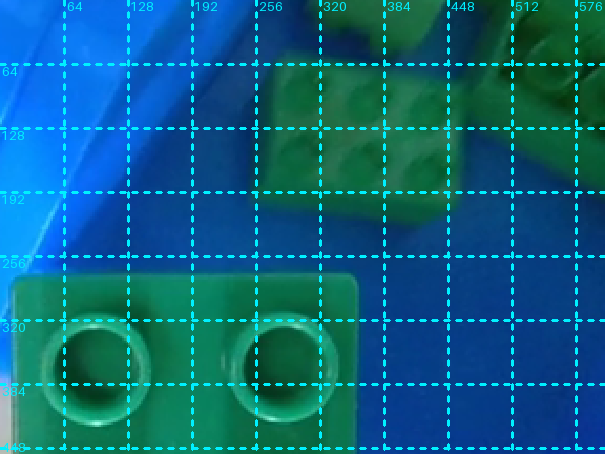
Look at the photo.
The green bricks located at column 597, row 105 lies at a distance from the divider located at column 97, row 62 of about 7 inches.
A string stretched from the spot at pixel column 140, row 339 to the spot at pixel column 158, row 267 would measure 6 inches.
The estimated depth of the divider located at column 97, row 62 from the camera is 4 inches.
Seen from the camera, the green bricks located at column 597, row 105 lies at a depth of 9 inches.
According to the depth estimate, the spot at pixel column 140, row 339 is 3 inches from the camera.
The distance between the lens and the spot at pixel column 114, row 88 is 4 inches.
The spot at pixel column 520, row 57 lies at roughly 9 inches from the camera.
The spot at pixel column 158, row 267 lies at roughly 8 inches from the camera.
